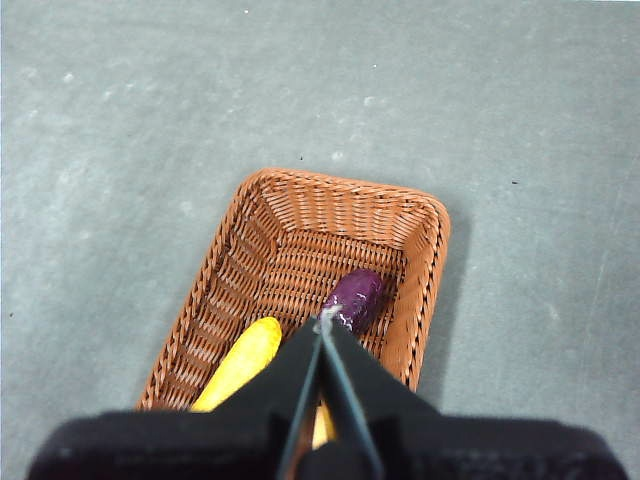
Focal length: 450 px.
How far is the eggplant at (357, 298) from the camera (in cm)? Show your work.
Physical size ≈ 4.2 cm
Edges: (337, 284), (377, 313)
Size in pixels = √((377 − 337)² + (313 − 284)²) = 49 px
Distance from the camera = focal length × physical size / size in pixels = 450 × 4.2 / 49 = 38.6 cm
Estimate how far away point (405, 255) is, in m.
0.419
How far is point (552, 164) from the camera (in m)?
0.455
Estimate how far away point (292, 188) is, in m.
0.420
